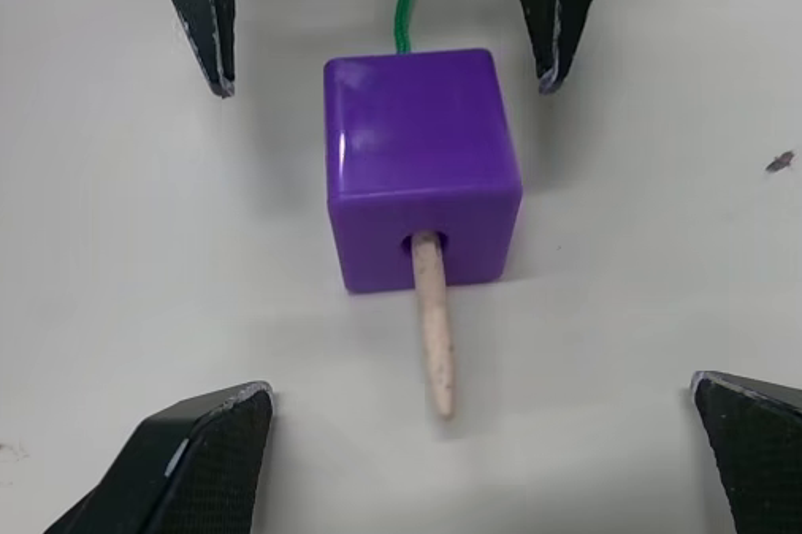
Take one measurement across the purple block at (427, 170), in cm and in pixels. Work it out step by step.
Actual span ~ 2.8 cm
Edge pixels: (326, 177), (516, 164)
Span in pixels = sqrt((516 - 326)**2 + (177 - 164)**2) = 190 px
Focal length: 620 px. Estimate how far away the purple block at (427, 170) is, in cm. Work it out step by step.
Distance = focal length * actual span / span in pixels = 620 * 2.8 / 190 = 9.1 cm
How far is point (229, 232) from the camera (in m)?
0.11
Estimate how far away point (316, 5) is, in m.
0.13
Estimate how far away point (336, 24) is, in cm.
12.6
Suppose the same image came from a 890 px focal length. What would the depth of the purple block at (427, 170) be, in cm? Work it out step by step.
Distance = focal length * actual span / span in pixels = 890 * 2.8 / 190 = 13.1 cm
